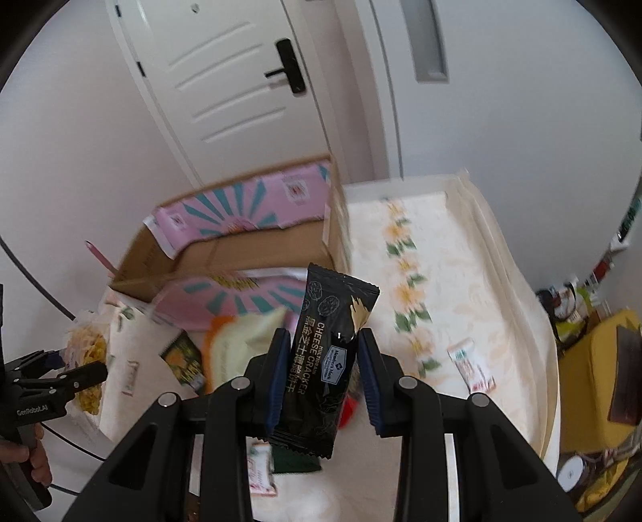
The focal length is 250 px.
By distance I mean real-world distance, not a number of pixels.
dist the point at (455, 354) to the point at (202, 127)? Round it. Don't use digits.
one hundred thirty-one centimetres
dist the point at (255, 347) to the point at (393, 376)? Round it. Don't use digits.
fourteen centimetres
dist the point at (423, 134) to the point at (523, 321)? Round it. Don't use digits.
twenty-seven centimetres
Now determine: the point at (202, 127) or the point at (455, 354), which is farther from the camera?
the point at (202, 127)
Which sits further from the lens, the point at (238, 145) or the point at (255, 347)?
the point at (238, 145)
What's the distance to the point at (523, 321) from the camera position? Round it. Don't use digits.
sixteen centimetres
